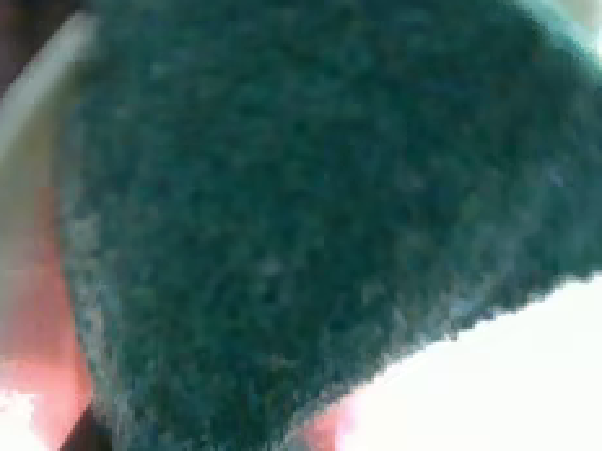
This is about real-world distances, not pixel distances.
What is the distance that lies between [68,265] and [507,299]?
0.052m

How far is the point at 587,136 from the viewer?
10.1cm

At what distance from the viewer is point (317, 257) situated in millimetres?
92

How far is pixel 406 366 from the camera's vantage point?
10.7 centimetres

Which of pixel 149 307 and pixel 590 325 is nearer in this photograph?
pixel 149 307

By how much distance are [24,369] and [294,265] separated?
3.5 cm

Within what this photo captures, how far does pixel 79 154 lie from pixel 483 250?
0.156ft

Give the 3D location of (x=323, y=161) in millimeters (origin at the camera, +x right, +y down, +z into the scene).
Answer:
(2, -7, 91)

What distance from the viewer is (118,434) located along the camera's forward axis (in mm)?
85

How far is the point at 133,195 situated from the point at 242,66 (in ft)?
0.059

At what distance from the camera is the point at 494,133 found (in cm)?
9.7

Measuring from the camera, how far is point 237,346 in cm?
8.8

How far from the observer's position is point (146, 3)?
8.8 cm

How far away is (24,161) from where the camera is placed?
0.092 m

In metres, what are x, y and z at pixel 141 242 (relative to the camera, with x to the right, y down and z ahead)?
(-0.017, 0.002, 0.088)

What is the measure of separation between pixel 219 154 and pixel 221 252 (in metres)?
0.010

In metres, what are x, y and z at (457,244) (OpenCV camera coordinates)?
(0.017, 0.002, 0.100)

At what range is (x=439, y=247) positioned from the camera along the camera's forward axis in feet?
0.326

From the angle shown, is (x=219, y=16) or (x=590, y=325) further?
(x=590, y=325)

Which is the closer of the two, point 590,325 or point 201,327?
point 201,327
